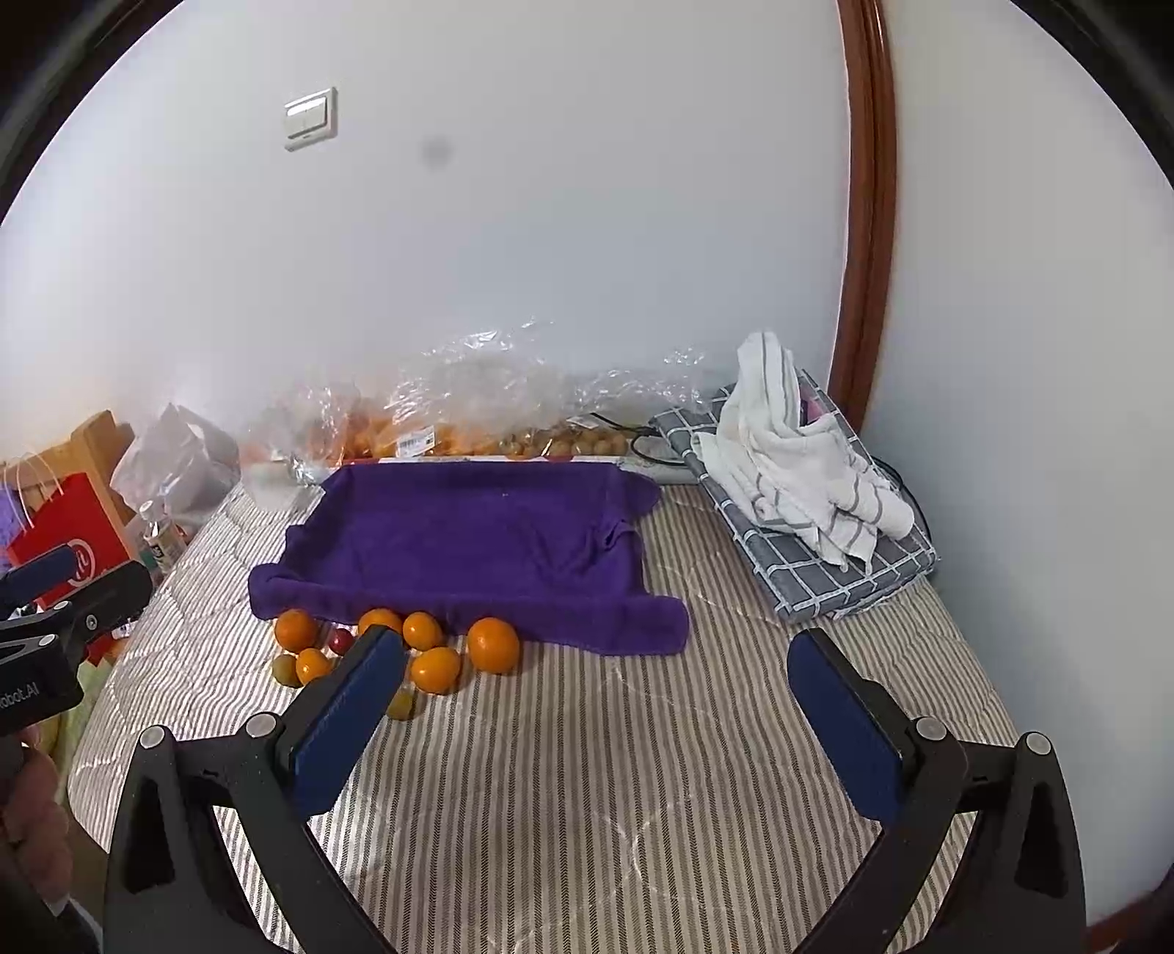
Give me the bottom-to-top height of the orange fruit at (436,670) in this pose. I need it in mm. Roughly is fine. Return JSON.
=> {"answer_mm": 24}
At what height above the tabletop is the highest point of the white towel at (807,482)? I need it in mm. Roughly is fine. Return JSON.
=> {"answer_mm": 163}
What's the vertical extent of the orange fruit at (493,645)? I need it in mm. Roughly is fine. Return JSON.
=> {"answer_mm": 34}
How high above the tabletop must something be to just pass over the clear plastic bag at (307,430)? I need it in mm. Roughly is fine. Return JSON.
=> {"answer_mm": 97}
